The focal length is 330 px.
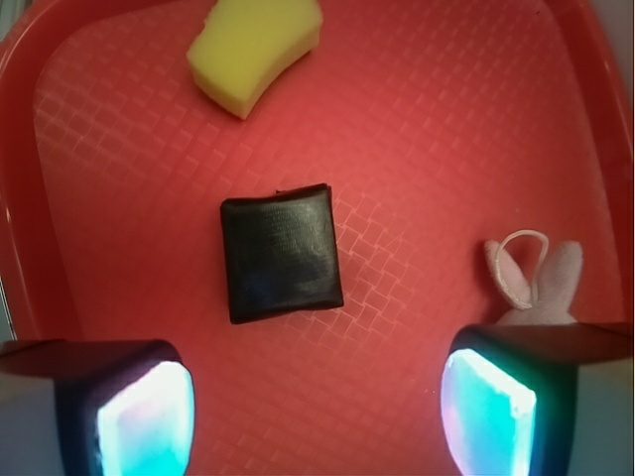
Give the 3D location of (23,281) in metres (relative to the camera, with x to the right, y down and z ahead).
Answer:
(-0.113, 0.015, 0.124)

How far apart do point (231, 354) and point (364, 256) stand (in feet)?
0.245

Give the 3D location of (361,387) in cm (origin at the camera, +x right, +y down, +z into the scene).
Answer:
(2.8, 6.8, 15.2)

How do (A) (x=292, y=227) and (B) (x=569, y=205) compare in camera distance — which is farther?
(B) (x=569, y=205)

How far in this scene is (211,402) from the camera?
0.144 meters

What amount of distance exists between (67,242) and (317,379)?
12.7 cm

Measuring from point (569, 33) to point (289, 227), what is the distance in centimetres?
19.4

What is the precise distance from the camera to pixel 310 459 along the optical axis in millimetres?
149

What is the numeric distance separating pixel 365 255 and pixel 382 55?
0.319ft

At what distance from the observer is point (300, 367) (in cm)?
14.8

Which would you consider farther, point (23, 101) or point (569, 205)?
point (569, 205)

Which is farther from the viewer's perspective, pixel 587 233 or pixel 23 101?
pixel 587 233

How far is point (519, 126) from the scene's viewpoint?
163mm

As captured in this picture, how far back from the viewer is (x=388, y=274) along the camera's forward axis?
0.154 metres

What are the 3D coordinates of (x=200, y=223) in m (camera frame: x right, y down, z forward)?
(-0.045, -0.009, 0.145)

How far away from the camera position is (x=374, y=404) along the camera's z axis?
0.153 m

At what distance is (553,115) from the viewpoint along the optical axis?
16.5cm

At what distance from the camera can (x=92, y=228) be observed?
0.458 feet

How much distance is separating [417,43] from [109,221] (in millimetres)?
168

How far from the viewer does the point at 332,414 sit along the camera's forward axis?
0.150 m

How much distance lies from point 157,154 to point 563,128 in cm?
20.9
